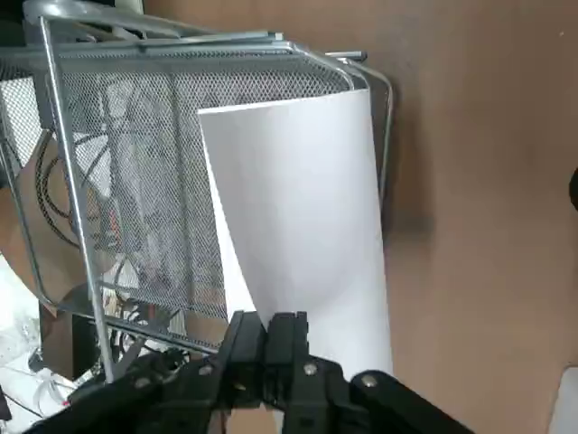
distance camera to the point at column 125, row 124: 32.3 centimetres
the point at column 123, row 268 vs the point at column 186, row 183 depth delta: 6.5 centimetres
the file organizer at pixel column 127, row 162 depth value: 33.8 centimetres
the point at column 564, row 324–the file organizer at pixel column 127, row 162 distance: 50.9 centimetres
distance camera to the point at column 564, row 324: 40.0 centimetres
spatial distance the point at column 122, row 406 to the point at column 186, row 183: 25.4 centimetres
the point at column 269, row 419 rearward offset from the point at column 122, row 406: 52.2 centimetres
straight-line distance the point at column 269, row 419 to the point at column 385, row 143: 51.5 centimetres
